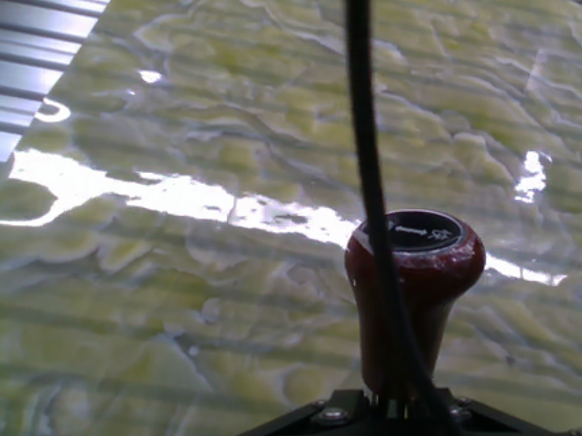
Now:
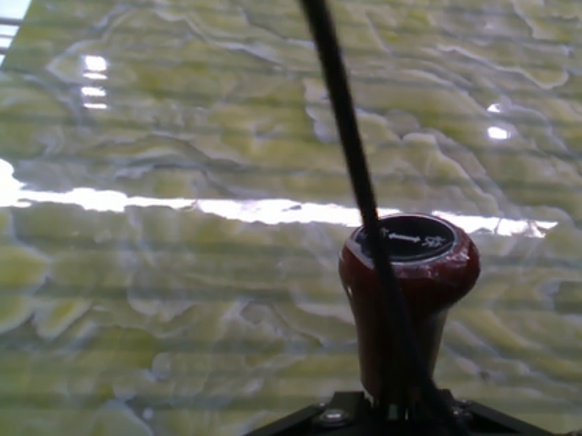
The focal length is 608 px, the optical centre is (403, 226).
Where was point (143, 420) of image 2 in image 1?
[188, 356]
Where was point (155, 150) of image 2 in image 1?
[225, 119]
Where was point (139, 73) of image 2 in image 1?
[217, 49]
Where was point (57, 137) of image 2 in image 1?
[137, 95]
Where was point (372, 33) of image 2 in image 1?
[434, 38]
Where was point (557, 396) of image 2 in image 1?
[578, 389]
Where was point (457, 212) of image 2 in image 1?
[497, 209]
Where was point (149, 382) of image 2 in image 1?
[197, 323]
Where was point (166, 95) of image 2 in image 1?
[239, 71]
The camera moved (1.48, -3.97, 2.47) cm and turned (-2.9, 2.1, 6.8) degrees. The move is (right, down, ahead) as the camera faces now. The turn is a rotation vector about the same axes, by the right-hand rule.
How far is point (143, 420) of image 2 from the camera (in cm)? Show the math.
In image 1: (188, 356)
Lens distortion: small
Without the rotation = (188, 356) rotated by (2.9, -2.1, -6.8) degrees = (180, 352)
Disparity in y = 352 − 420 = -68 px
Pixels from centre = 352 − 226 = 126 px
Depth = (focal length × move down − pixels from centre × move ahead) / disparity = (608 × (-3.97) − 126 × 2.47) / (-68) = (-2413.76 − 311.22) / (-68) = -2724.98 / (-68) = 40.1 cm
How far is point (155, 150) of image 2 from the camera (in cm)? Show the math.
In image 1: (225, 119)
Lens distortion: small
Without the rotation = (225, 119) rotated by (2.9, -2.1, -6.8) degrees = (185, 109)
Disparity in y = 109 − 150 = -41 px
Pixels from centre = 109 − 226 = -117 px
Depth = (focal length × move down − pixels from centre × move ahead) / disparity = (608 × (-3.97) − (-117) × 2.47) / (-41) = (-2413.76 − (-288.99)) / (-41) = -2124.77 / (-41) = 51.8 cm
